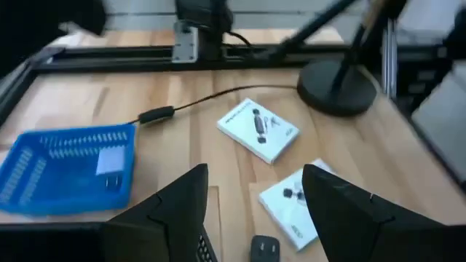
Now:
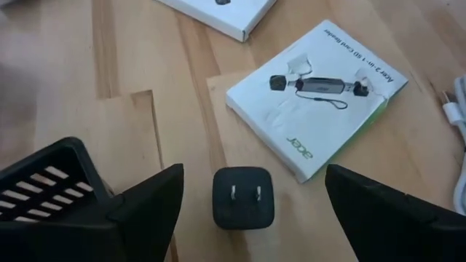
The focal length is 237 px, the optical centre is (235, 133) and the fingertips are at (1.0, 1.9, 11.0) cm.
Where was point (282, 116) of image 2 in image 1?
[288, 212]
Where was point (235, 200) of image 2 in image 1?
[262, 250]
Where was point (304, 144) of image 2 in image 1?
[299, 229]
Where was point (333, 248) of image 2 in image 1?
out of view
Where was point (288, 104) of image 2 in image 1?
[292, 206]
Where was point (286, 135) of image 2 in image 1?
[290, 223]
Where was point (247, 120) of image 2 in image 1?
[269, 212]
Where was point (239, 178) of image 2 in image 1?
[264, 241]
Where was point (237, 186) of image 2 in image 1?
[264, 243]
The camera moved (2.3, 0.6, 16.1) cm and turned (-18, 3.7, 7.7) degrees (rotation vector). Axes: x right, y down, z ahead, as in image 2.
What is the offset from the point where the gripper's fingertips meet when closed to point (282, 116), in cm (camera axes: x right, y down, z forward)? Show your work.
Match in image 1: (288, 212)
Lens distortion: small, but there's too little parallax to triangulate reliably
Depth by eye ≈ 16.5 cm
Right of the camera = (x - centre x) * depth / focal length = (282 - 235) * 16.5 / 237 = 3.3 cm
Down from the camera = (y - centre y) * depth / focal length = (116 - 133) * 16.5 / 237 = -1.2 cm
From the fingertips = (right, down, depth) - fingertips = (3.3, -1.2, 16.5) - (1.0, 1.9, 11.0) = (2.3, -3.1, 5.5) cm
Is that point where the fingertips would close? no
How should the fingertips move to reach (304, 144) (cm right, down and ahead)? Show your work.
Match in image 1: (299, 229)
Lens distortion: small
Corrected for the turn = (299, 229) rotated by (18, -3.7, -7.7) degrees = (286, 142)
Shift in x = 286 - 304 = -18 px
Pixels from centre = 286 - 235 = 51 px
Depth = (focal length * move right - pixels from centre * move ahead) / shift = (237 * 2.3 - 51 * 16.1) / (-18) = (545.1 - 821.1) / (-18) = -276 / (-18) = 15.3 cm
Right of the camera = (x - centre x) * depth / focal length = (304 - 235) * 15.3 / 237 = 4.5 cm
Down from the camera = (y - centre y) * depth / focal length = (144 - 133) * 15.3 / 237 = 0.7 cm
From the fingertips = (right, down, depth) - fingertips = (4.5, 0.7, 15.3) - (1.0, 1.9, 11.0) = (3.5, -1.2, 4.3) cm
Is that point where the fingertips would close? no
